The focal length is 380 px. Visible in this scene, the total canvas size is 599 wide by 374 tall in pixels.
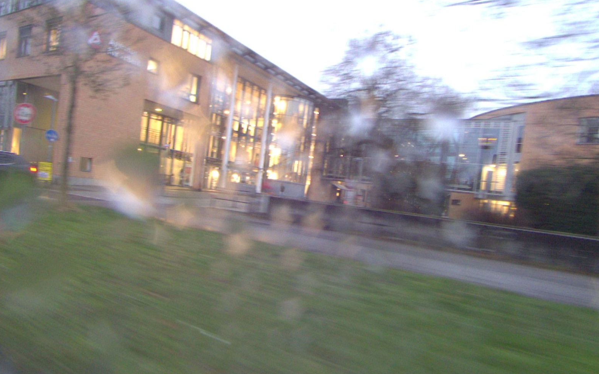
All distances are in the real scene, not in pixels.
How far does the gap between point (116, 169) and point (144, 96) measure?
5589 mm

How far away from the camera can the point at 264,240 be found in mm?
8857

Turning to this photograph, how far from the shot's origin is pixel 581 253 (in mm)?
9586

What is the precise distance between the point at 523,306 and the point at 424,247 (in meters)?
6.10

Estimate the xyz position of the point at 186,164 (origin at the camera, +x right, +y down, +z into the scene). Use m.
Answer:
(-10.91, -2.09, 36.25)

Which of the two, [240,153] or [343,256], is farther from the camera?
[240,153]

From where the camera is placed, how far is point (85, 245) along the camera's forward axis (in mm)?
6444

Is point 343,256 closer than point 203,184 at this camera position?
Yes

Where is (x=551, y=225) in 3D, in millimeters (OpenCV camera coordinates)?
(11338, 1657, 17094)

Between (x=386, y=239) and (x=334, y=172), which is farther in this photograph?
(x=334, y=172)

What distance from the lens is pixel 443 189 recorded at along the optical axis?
60.6 ft

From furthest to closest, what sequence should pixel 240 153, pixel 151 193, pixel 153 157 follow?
1. pixel 153 157
2. pixel 151 193
3. pixel 240 153

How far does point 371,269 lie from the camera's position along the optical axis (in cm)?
650

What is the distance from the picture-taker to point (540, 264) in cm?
993

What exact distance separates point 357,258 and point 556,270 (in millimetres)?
5530

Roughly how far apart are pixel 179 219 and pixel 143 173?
74.7 ft

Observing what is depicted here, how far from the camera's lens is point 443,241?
1123 cm

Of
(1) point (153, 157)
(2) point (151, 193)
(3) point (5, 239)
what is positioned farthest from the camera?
(1) point (153, 157)

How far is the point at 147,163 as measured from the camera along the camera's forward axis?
32.3 meters

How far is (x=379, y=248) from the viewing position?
9.83 m

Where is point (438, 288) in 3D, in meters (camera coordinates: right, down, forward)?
(2.06, 1.45, 5.55)

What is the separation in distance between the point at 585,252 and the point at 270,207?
9.69m

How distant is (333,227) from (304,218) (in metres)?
1.21
